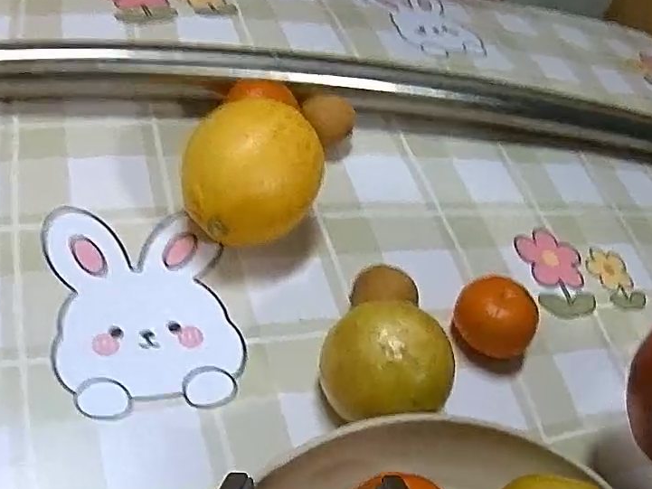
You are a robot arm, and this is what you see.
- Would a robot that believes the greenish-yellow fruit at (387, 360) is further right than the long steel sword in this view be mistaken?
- no
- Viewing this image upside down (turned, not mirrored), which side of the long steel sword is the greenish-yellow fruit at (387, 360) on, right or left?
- left
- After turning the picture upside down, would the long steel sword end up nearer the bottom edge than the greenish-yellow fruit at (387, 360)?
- yes
